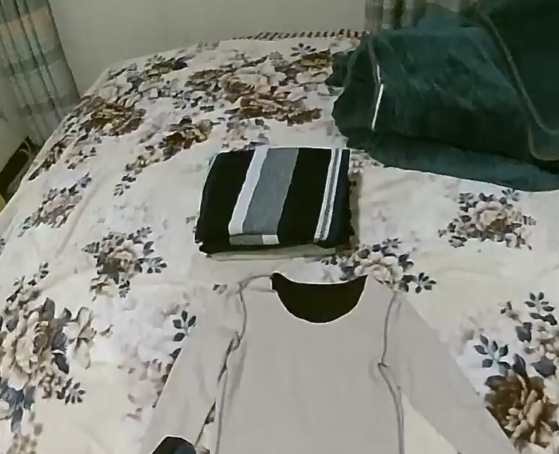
Query: Depth-wise, which is further back, the point at <66, 195> or the point at <25, 400>? Answer in a sentence.
Result: The point at <66, 195> is more distant.
Query: Estimate how far from the lens the point at <142, 266> is. Give it in mm. Tell me briefly.
Result: Approximately 828 millimetres.
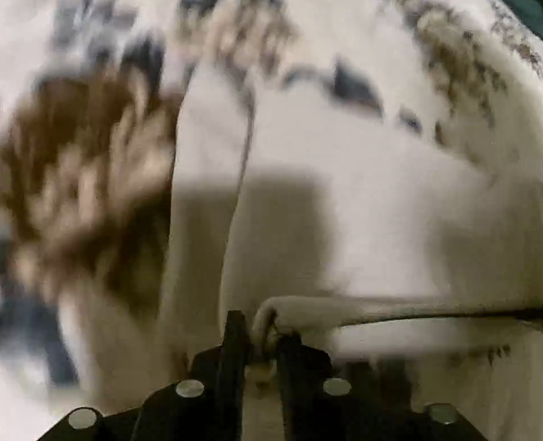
Query: Depth-wise, which is further back, the point at <229, 107> or the point at <431, 84>? Answer in a sentence.
Result: The point at <431, 84> is more distant.
Query: Estimate how far from the lens the point at <288, 204> is. Give it in mm. Tell me briefly.
Result: Approximately 179 millimetres.
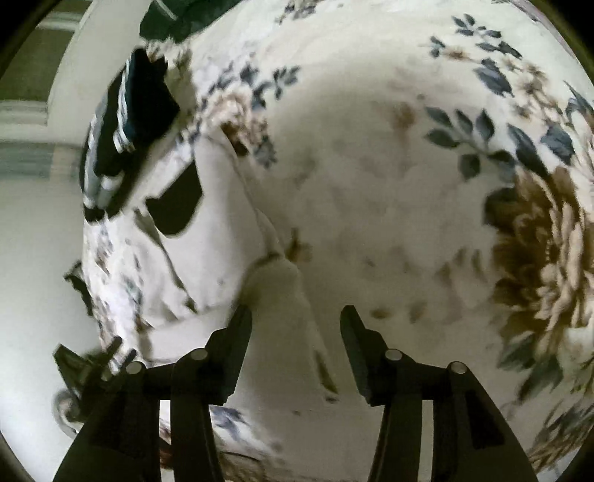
Query: Depth-wise, which is further back, the point at <286, 304> or the point at <444, 311>? Answer in a sentence.
Result: The point at <286, 304> is more distant.
Query: Estimate how far from the lens the point at <173, 154> is. Give it in mm. Tell me briefly.
Result: Approximately 303 millimetres.
